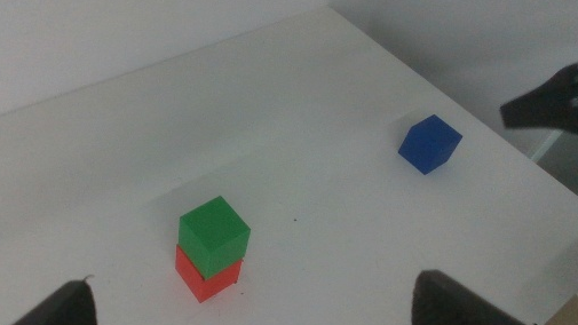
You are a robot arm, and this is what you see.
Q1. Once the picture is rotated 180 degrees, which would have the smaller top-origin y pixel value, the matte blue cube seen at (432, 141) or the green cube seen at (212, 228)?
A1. the green cube

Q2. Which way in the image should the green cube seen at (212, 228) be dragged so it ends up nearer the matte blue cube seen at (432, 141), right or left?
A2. right

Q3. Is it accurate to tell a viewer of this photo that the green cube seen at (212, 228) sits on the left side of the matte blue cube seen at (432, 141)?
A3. yes

